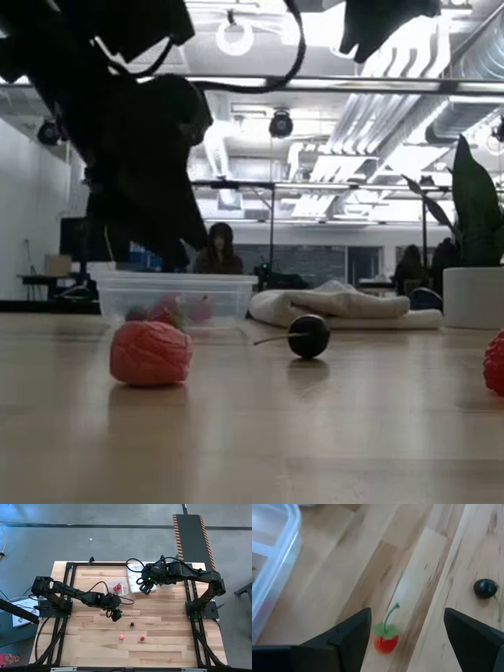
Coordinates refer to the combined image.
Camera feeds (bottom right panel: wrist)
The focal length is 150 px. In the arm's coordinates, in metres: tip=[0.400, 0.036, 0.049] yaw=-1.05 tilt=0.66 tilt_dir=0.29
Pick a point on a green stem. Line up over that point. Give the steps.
Green stem: at (386, 629)
Going straight down, the gripper lands at: (396, 622)
Gap right in the picture ~ -0.012 m
Gap up in the picture ~ -0.008 m
Picture right, in the arm's axes = (cos(yaw), sin(yaw)) = (cos(-1.05), sin(-1.05)) = (0.498, -0.867)
Picture up, in the arm's axes = (-sin(yaw), cos(yaw)) = (0.867, 0.498)
Move = gap right * picture right + gap up * picture up = -0.012 * (0.498, -0.867) + (-0.008) * (0.867, 0.498) = (-0.013, 0.006) m
New position = tip + move = (0.400, 0.036) + (-0.013, 0.006) = (0.387, 0.042) m
Length of the move = sqrt((-0.013)**2 + 0.006**2) = 0.014 m
Lined up before moving (within 0.02 m)? 0.014 < 0.02, so yes
